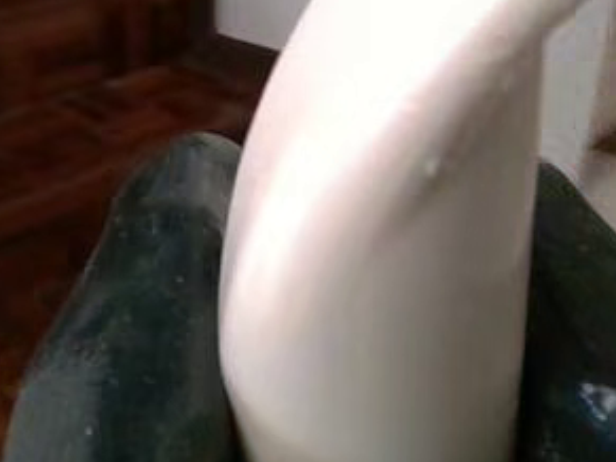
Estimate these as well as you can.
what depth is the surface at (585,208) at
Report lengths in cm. 8.4 centimeters
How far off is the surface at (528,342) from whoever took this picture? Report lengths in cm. 6.5 centimeters
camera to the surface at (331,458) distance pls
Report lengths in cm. 5.9 centimeters
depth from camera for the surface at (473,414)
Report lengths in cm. 6.2 centimeters
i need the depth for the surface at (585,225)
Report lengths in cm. 7.4 centimeters
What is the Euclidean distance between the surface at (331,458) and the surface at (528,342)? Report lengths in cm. 1.7 centimeters
